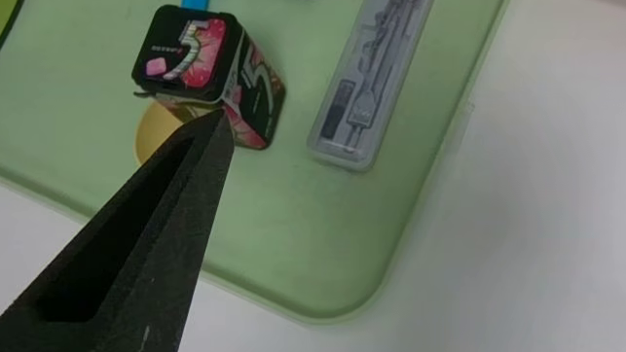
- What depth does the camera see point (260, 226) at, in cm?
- ~34.5 centimetres.
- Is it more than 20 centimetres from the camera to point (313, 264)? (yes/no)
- Yes.
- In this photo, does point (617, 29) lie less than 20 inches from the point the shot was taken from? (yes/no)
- Yes.
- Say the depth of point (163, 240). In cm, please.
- ~9.1 centimetres.
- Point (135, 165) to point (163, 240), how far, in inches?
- ~11.7 inches.
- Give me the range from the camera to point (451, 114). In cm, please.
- ~33.4 centimetres.
